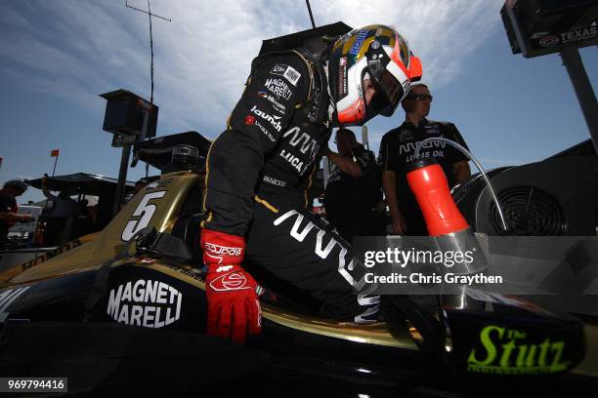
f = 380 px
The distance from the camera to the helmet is 106 cm.
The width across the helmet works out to 24 cm.
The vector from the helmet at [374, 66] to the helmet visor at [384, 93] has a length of 9 cm.
